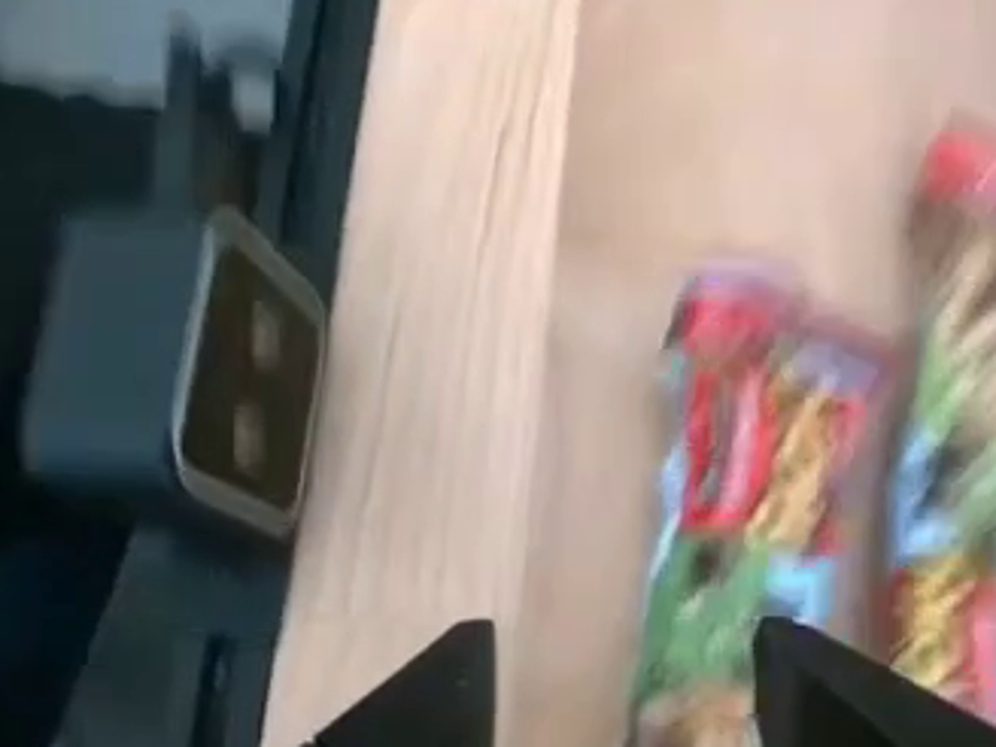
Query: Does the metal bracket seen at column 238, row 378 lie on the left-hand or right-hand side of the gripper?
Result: Left.
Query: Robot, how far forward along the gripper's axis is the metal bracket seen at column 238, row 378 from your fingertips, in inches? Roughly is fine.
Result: 2 inches.
